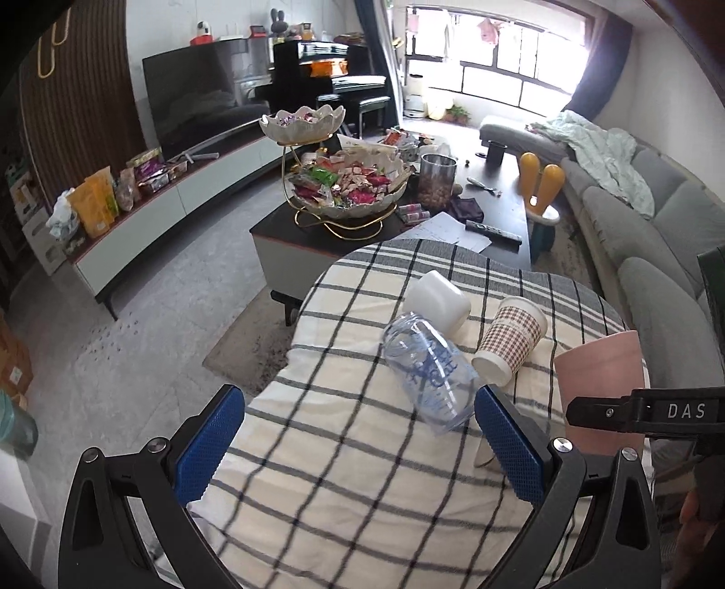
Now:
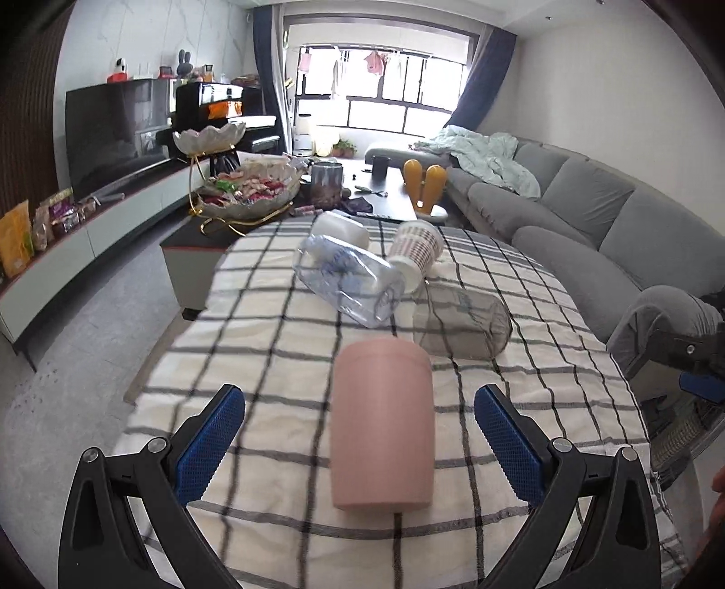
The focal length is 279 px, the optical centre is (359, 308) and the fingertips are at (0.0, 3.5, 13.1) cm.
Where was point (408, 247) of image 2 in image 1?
[503, 340]
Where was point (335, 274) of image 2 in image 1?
[419, 379]
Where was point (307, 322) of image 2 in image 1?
[384, 409]
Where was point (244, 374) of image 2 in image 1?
[313, 456]
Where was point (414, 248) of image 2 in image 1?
[509, 343]
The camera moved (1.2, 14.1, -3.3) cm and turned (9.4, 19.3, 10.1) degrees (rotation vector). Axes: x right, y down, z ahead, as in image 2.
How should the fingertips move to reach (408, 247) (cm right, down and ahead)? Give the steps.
Same point in image 1: (503, 340)
Lens distortion: noticeable, but triangulation still works here
With the camera's turn undone = (503, 340) rotated by (-9.4, -19.3, -10.1) degrees = (407, 366)
Disparity in y = 366 − 247 = 119 px
Pixels from centre = 366 − 308 = 58 px
Depth = (focal length × move down − pixels from centre × move ahead) / disparity = (279 × 14.1 − 58 × (-3.3)) / 119 = (3933.9 − (-191.4)) / 119 = 4125.3 / 119 = 34.7 cm
Right of the camera ≈ 6.2 cm
Down from the camera ≈ -7.8 cm
Offset = (right, down, depth) − fingertips = (6.2, -7.8, 34.7) − (0.0, 3.5, 13.1) = (6.2, -11.3, 21.6) cm
Between the fingers? no
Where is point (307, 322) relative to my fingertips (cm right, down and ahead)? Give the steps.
Same point in image 1: (384, 409)
Lens distortion: small
With the camera's turn undone = (384, 409) rotated by (-9.4, -19.3, -10.1) degrees = (311, 469)
Disparity in y = 469 − 322 = 147 px
Pixels from centre = 469 − 308 = 161 px
Depth = (focal length × move down − pixels from centre × move ahead) / disparity = (279 × 14.1 − 161 × (-3.3)) / 147 = (3933.9 − (-531.3)) / 147 = 4465.2 / 147 = 30.4 cm
Right of the camera = (x − centre x) × depth / focal length = (307 − 359) × 30.4 / 279 = -5.7 cm
Down from the camera = (y − centre y) × depth / focal length = (322 − 308) × 30.4 / 279 = 1.5 cm
Offset = (right, down, depth) − fingertips = (-5.7, 1.5, 30.4) − (0.0, 3.5, 13.1) = (-5.7, -2.0, 17.3) cm
Between the fingers? no
